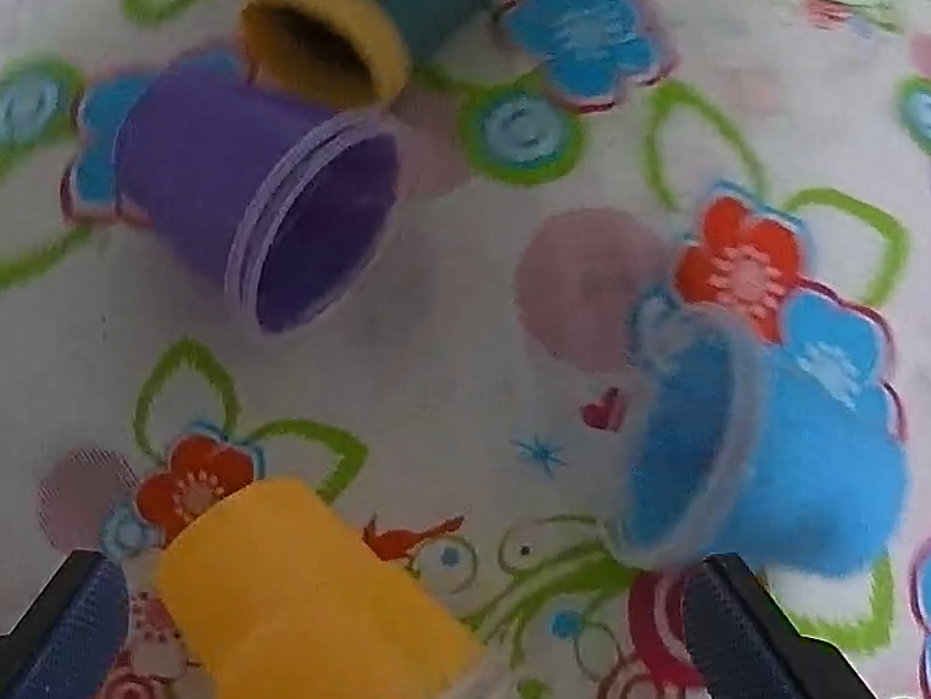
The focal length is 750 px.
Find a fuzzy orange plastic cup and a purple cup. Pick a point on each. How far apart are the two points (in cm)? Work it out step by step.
Fuzzy orange plastic cup: pixel (345, 681), depth: about 15.0 cm
Purple cup: pixel (271, 190), depth: about 18.7 cm
Gap across the image: about 11.4 cm
Depth gap = 18.7 - 15.0 = 3.7 cm
Distance = sqrt(gap across the image^2 + depth gap^2) = sqrt(11.4^2 + 3.7^2) = 12.0 cm
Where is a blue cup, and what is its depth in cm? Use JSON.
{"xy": [751, 466], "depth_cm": 16.9}
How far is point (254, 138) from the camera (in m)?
0.195
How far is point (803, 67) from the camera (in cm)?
30.2
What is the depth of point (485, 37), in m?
0.295
